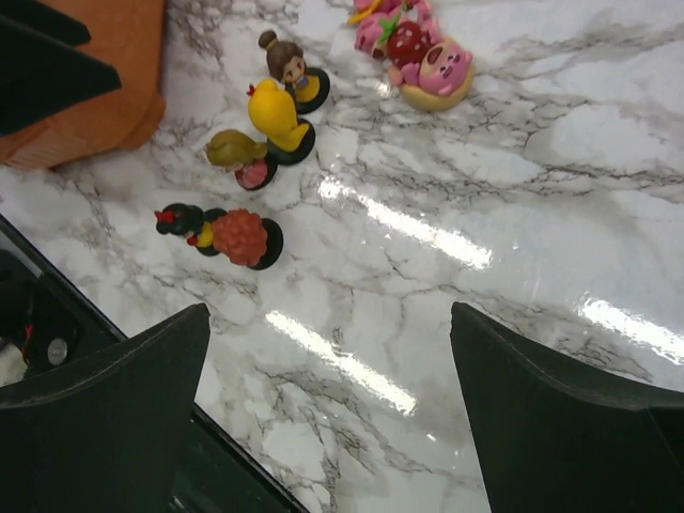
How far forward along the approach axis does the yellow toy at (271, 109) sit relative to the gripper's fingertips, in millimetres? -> Roughly 214 mm ahead of the tips.
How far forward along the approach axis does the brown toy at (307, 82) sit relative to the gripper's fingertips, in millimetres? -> Roughly 261 mm ahead of the tips.
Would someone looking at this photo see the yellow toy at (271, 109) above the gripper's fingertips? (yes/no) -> Yes.
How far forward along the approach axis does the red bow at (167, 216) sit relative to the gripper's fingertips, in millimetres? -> Roughly 167 mm ahead of the tips.
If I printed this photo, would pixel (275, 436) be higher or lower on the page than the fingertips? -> In the photo, pixel (275, 436) appears lower than the fingertips.
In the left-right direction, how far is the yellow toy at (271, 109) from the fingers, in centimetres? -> For the yellow toy at (271, 109): 4.8 cm left.
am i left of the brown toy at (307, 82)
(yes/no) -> No.
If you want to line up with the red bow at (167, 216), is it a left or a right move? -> Left, as far as I can tell.
